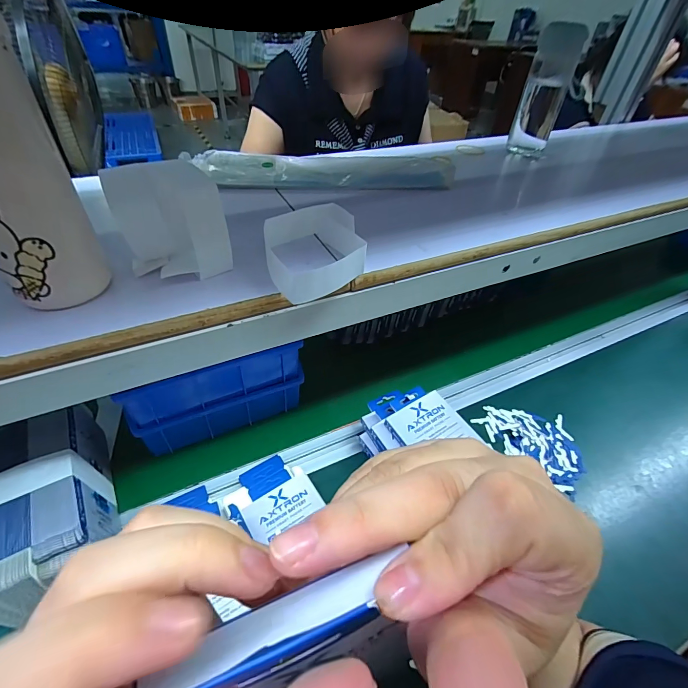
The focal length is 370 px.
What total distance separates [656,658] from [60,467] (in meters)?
0.46

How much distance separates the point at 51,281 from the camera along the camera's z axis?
25.5 cm

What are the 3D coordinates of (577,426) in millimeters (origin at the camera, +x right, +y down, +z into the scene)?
(313, 110, 502)

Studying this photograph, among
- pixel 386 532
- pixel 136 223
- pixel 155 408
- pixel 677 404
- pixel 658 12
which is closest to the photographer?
pixel 386 532

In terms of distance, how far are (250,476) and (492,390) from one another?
35.6cm

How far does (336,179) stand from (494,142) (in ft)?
1.10

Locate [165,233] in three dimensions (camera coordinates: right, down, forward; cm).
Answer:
(-12.9, -8.0, 27.1)

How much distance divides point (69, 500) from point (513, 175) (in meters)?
0.72

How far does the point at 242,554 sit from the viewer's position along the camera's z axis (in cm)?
9.6

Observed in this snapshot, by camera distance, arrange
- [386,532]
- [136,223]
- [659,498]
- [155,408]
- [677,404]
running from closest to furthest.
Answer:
[386,532] < [136,223] < [155,408] < [659,498] < [677,404]

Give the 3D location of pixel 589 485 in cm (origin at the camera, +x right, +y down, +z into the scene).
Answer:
(29.3, 16.9, 44.7)

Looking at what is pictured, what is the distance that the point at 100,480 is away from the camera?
1.248 feet

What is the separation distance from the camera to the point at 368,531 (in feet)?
0.31

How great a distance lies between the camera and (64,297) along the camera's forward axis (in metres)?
0.27

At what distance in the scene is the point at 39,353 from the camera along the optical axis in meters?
0.25

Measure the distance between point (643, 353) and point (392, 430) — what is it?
504mm

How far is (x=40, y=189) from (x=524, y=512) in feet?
0.99

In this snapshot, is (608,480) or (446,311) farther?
(446,311)

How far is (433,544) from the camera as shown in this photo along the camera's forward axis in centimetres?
9.7

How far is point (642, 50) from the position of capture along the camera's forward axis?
730 millimetres

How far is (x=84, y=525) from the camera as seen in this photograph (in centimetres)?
31.1

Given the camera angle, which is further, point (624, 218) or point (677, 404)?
point (677, 404)

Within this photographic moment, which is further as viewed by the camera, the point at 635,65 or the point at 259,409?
the point at 635,65
